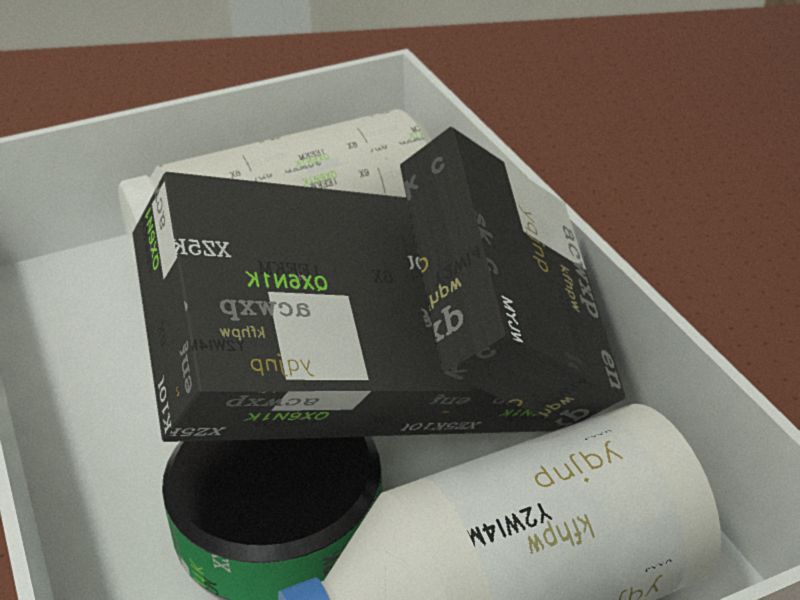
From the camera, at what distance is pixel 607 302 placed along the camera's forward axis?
46.8cm

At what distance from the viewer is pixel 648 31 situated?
79.3 cm

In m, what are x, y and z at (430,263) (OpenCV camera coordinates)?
(0.011, -0.013, 0.386)

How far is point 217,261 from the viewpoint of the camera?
38.2 cm

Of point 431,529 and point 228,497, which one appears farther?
point 228,497

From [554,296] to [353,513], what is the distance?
0.109m

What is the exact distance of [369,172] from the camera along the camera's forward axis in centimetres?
52.6

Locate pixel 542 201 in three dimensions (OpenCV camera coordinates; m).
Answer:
(0.057, -0.040, 0.433)

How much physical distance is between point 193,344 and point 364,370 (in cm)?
6.4

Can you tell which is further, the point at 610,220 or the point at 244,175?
the point at 610,220

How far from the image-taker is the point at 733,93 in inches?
28.28

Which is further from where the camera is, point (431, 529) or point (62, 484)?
point (62, 484)

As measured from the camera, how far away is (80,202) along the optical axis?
0.577 m

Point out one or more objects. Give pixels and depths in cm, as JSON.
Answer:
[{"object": "box", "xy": [507, 283], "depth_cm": 37.1}]

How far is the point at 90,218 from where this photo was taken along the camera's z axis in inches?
23.03

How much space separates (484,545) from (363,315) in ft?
0.327

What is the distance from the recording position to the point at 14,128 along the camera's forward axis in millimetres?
700

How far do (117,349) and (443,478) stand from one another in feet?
0.719
